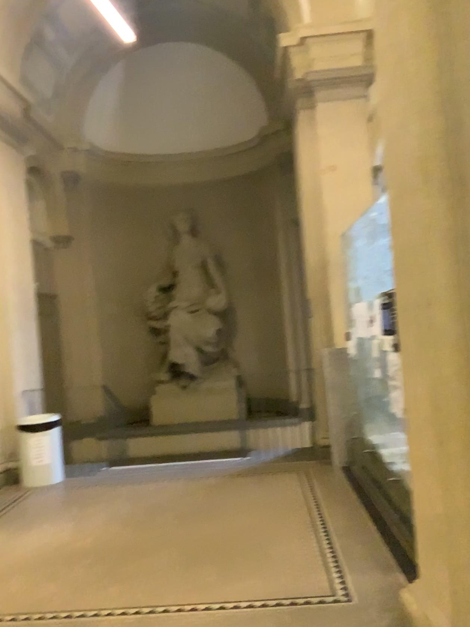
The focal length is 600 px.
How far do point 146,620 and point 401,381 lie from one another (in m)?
1.99

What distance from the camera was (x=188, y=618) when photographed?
3274mm

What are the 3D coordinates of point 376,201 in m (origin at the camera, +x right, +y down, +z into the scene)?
(0.67, -0.53, 2.83)

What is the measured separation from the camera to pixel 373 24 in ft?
8.46

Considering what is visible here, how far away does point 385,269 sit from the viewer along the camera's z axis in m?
2.89

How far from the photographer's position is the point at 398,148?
2484mm

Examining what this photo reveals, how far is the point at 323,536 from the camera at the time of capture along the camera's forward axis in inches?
169

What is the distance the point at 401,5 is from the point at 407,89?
34 centimetres

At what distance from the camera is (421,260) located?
2.40 metres

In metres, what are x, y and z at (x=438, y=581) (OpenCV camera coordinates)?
(0.83, 1.09, 2.44)

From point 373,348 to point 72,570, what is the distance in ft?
8.26

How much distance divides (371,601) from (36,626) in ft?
6.03

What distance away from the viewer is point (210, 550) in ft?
13.8

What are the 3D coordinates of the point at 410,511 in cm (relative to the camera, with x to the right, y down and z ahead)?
(75, 85, 258)

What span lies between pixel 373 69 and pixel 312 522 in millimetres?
3306

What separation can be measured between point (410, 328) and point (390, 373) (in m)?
1.53

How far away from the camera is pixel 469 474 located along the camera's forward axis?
93.3 inches

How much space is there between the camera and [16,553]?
4398 millimetres
